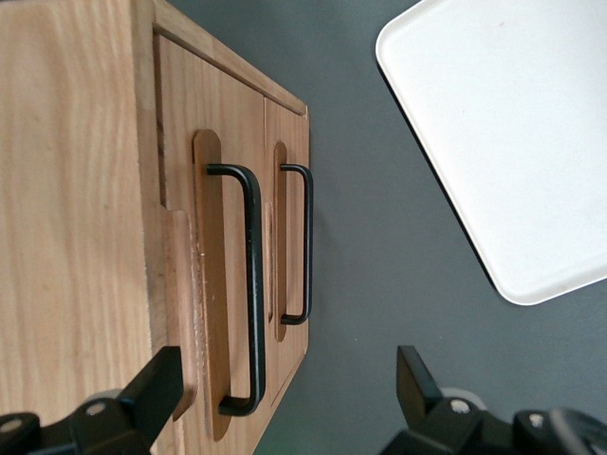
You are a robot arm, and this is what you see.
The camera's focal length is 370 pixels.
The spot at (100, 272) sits 18.3 centimetres from the camera.
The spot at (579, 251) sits 42.8 centimetres from the camera.
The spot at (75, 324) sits 19.2 centimetres from the camera.
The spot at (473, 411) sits 9.3 centimetres from the camera.
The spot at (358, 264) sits 49.8 centimetres from the camera.
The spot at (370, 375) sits 52.0 centimetres from the camera.
